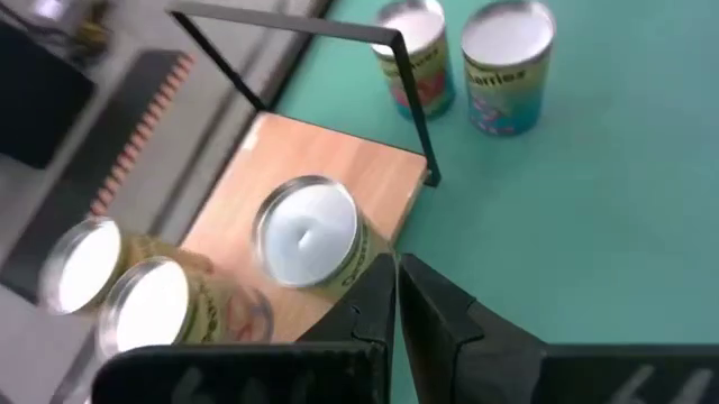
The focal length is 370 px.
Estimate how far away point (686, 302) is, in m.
0.249
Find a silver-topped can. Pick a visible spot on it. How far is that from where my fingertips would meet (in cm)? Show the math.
Where the fingertips would meet: at (396, 269), depth: about 11.0 cm
Silver-topped can: at (318, 242), depth: about 20.3 cm
Forward = object depth - fingertip depth = 20.3 - 11.0 = 9.3 cm
Right of the fingertips: about -3.5 cm
Down from the fingertips: about 0.2 cm
Distance = sqrt(forward^2 + right^2 + down^2) = sqrt(9.3^2 + (-3.5)^2 + 0.2^2) = 9.9 cm
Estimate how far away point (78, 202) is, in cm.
182.2
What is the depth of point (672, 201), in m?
0.276
